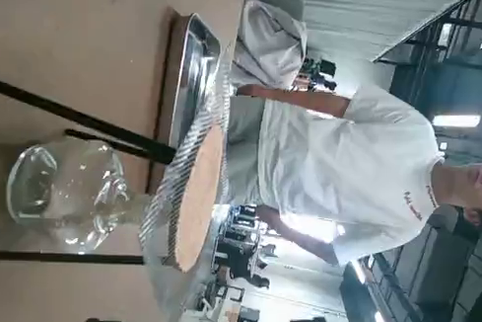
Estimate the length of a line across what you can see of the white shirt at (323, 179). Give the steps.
Physical span ≈ 54.1 cm
Edges: (260, 189), (436, 163)
Span in pixels = √((436 - 260)² + (189 - 163)²) = 178 px
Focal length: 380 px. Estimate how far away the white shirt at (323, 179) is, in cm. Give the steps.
Distance from the camera = focal length · physical span / span in pixels = 380 · 54.1 / 178 = 115.5 cm
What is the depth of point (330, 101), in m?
1.278
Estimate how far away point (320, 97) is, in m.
1.293
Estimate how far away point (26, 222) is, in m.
0.257
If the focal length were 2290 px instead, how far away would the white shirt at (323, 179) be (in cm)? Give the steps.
Distance from the camera = focal length · physical span / span in pixels = 2290 · 54.1 / 178 = 696.0 cm
